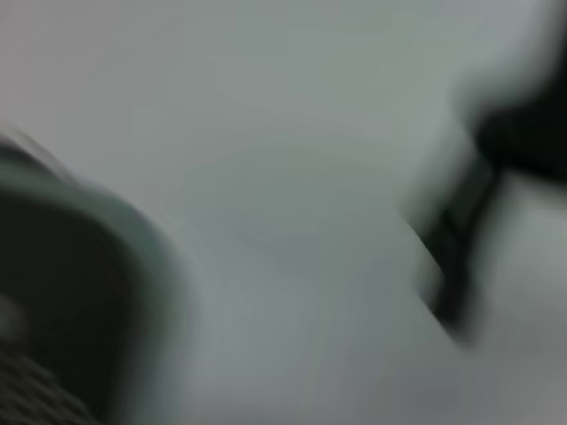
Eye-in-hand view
1. I'm trying to tell which is farther from the camera, the surface at (492, 28) or the surface at (126, 147).
The surface at (492, 28).
2. I'm trying to tell which is farther from the camera, the surface at (204, 57) or the surface at (274, 332).
The surface at (204, 57).
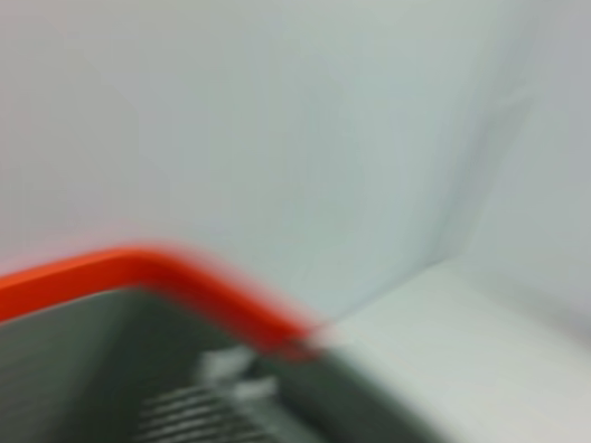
3. I'm trying to tell which is farther from the camera, the surface at (302, 177) or the surface at (574, 41).
The surface at (574, 41).
